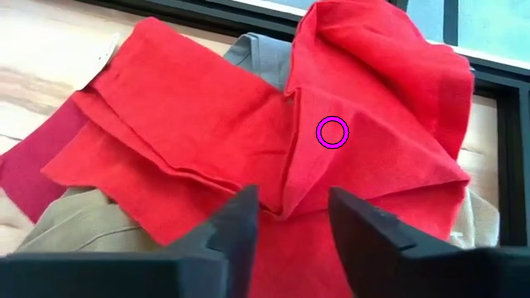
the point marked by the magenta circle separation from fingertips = 3.7 cm
